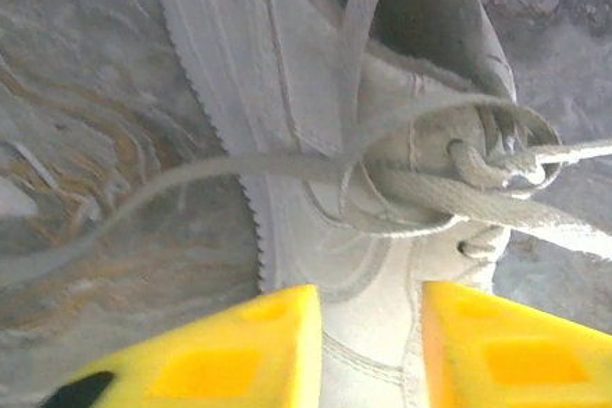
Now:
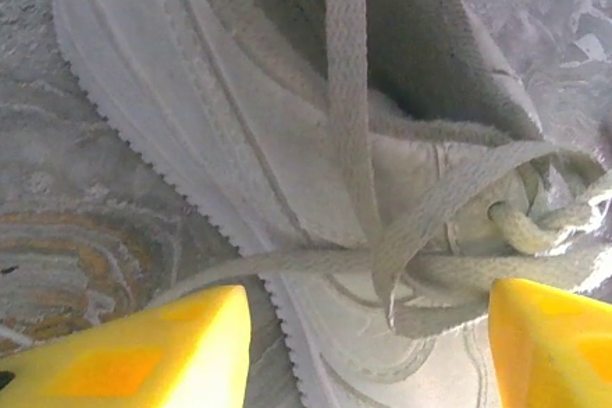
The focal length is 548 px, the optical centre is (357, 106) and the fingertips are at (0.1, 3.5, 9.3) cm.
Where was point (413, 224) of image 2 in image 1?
[379, 122]
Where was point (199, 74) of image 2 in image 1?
out of view
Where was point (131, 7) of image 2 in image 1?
out of view
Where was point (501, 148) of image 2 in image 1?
[470, 93]
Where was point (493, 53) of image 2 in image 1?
[494, 47]
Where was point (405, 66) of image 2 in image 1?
[421, 50]
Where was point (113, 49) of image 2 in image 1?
out of view
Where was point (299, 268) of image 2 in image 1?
[284, 171]
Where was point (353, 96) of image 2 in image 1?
[361, 19]
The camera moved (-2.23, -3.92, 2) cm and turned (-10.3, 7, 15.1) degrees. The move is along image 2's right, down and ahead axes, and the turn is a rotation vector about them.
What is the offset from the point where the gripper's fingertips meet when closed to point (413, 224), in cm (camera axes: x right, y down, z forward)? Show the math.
Same point in image 1: (379, 122)
Lens distortion: small
Corrected for the turn = (379, 122) rotated by (10.3, -7, -15.1) degrees = (303, 26)
Parallax in y = 26 - 224 = -198 px
Pixels from centre = 26 - 106 = -80 px
Depth = (focal length * move down - pixels from centre * move ahead) / parallax = (548 * (-3.92) - (-80) * 2) / (-198) = (-2148.16 - (-160)) / (-198) = -1988.16 / (-198) = 10.0 cm
Right of the camera = (x - centre x) * depth / focal length = (413 - 357) * 10.0 / 548 = 1.0 cm
Down from the camera = (y - centre y) * depth / focal length = (224 - 106) * 10.0 / 548 = 2.2 cm
Offset = (right, down, depth) - fingertips = (1.0, 2.2, 10.0) - (0.1, 3.5, 9.3) = (0.9, -1.3, 0.7) cm
If I closed now, would that point be between the fingertips? maybe
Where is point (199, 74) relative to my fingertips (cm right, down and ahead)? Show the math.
Same point in image 1: out of view, so can't triangulate
Depth ~ 11.5 cm
Right of the camera = (x - centre x) * depth / focal length = (199 - 357) * 11.5 / 548 = -3.3 cm
Down from the camera = (y - centre y) * depth / focal length = (74 - 106) * 11.5 / 548 = -0.7 cm
Offset = (right, down, depth) - fingertips = (-3.3, -0.7, 11.5) - (0.1, 3.5, 9.3) = (-3.4, -4.2, 2.2) cm
If I closed now, would that point be between the fingertips? no
